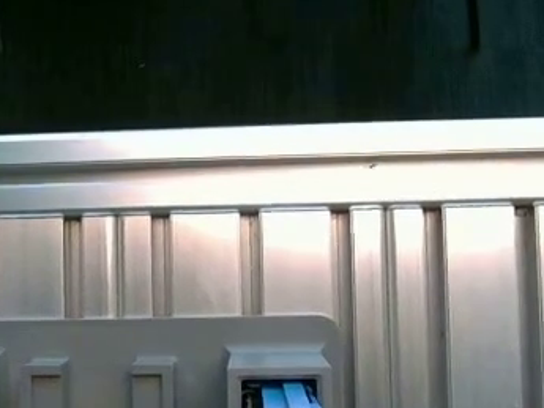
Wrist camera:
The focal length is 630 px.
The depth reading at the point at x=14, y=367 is twenty-six centimetres.
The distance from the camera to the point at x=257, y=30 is one hundred twelve centimetres.
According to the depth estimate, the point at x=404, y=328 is twenty-seven centimetres from the camera.
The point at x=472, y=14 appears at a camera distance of one hundred thirteen centimetres.
